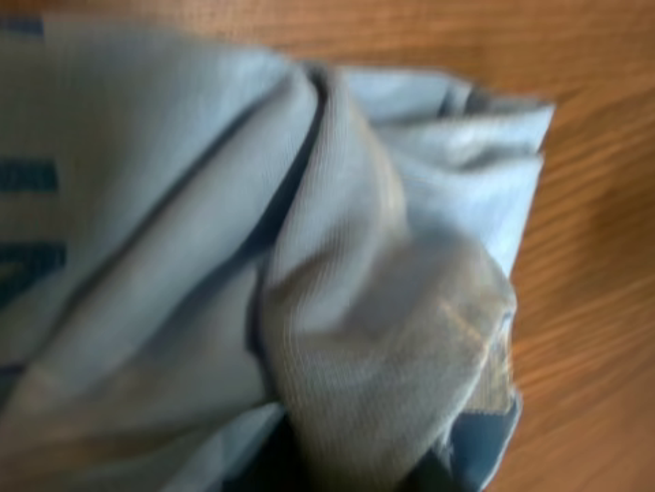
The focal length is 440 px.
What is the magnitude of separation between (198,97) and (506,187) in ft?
0.348

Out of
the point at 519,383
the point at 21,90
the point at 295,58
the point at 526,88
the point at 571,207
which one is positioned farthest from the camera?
the point at 519,383

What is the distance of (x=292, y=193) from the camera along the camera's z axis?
0.121m

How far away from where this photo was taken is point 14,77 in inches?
4.03

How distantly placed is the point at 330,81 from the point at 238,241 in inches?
2.09

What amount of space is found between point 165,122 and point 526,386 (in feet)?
0.746

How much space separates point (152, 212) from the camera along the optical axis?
0.114 meters

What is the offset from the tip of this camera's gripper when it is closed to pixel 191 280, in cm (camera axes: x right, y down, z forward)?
(-4.0, -2.5, 2.3)

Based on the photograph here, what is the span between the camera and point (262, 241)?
12.1 centimetres

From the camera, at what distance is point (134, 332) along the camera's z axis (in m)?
0.116

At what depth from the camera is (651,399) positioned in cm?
32.4

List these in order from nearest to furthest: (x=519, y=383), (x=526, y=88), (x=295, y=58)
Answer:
1. (x=295, y=58)
2. (x=526, y=88)
3. (x=519, y=383)

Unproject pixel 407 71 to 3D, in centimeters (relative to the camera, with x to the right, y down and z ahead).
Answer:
(2.7, -5.9, 14.8)

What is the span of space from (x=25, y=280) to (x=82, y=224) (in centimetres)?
2.0

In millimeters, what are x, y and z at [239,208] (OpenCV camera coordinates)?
(-23, -10, 117)

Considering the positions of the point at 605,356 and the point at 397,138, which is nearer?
the point at 397,138

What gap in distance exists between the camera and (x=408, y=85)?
0.477 feet

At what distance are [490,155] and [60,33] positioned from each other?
0.129 metres

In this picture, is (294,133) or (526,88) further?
(526,88)

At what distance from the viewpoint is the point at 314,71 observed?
13.3 cm

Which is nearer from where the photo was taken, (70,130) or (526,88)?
(70,130)

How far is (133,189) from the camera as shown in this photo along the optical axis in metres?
0.111

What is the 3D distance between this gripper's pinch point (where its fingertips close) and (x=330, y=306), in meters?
0.024

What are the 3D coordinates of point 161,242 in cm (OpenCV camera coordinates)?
(-4.2, -0.1, 11.4)

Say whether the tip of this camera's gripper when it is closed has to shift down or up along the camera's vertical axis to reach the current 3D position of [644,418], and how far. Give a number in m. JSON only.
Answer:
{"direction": "down", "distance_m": 0.101}

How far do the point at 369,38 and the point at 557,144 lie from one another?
0.105 metres

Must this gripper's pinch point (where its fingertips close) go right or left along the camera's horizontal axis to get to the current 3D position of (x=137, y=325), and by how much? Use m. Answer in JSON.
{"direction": "left", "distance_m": 0.053}
